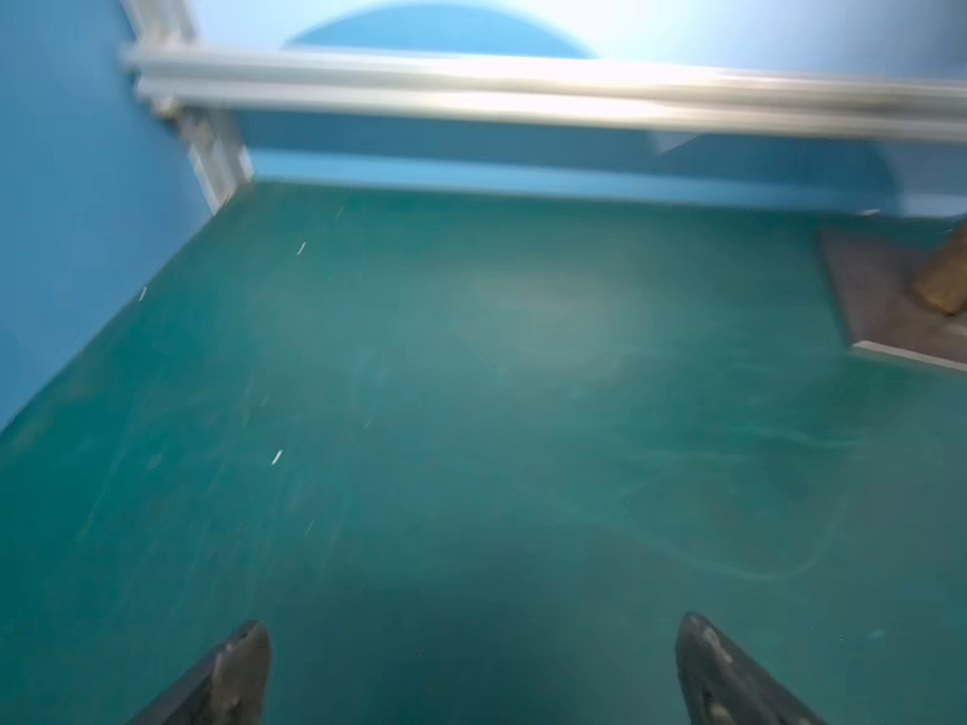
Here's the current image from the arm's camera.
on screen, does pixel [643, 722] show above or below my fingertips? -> below
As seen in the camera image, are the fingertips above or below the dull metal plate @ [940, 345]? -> below
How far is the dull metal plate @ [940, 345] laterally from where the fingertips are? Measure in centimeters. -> 28.0 centimeters to the right
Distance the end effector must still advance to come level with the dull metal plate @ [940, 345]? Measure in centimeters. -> 16.6 centimeters
